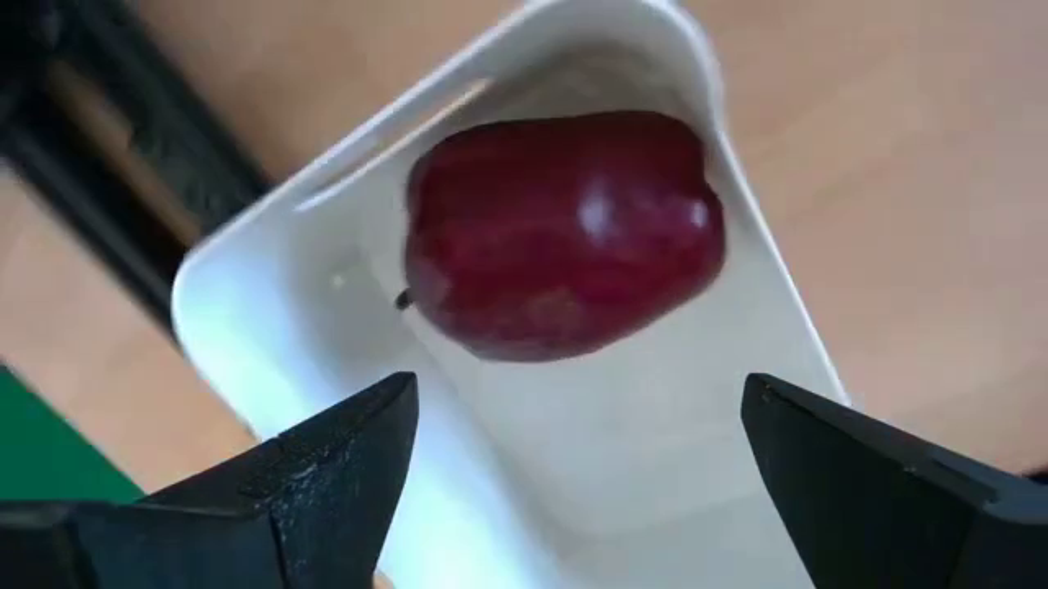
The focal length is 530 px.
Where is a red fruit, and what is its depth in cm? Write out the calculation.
Position in the image: (565, 238)
Endpoints: (407, 252), (723, 223)
Size in pixels = √((723 - 407)² + (252 - 223)²) = 317 px
True size ≈ 7.3 cm
Distance from the camera = focal length × true size / size in pixels = 530 × 7.3 / 317 = 12.2 cm
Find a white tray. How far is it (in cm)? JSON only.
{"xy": [583, 488], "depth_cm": 23.1}
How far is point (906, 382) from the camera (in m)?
0.19
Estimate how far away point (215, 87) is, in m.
0.19
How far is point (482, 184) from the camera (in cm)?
11.6
